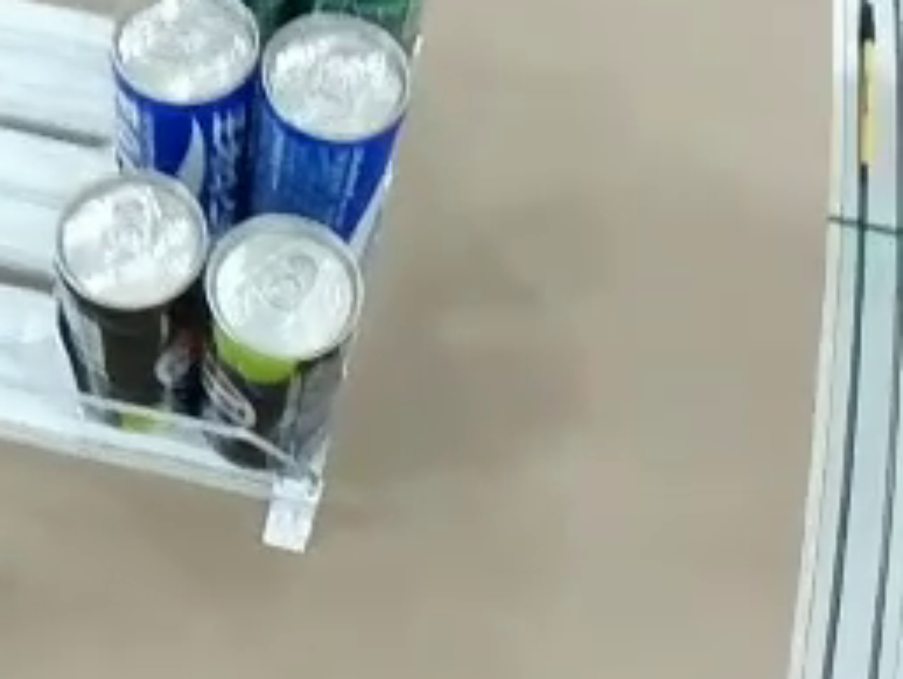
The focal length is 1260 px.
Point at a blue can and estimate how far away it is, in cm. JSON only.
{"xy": [187, 50], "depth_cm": 41.9}
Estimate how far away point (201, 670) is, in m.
0.494
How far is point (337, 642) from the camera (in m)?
0.504
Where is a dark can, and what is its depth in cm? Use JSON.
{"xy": [281, 271], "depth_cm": 41.4}
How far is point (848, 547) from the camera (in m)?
0.681
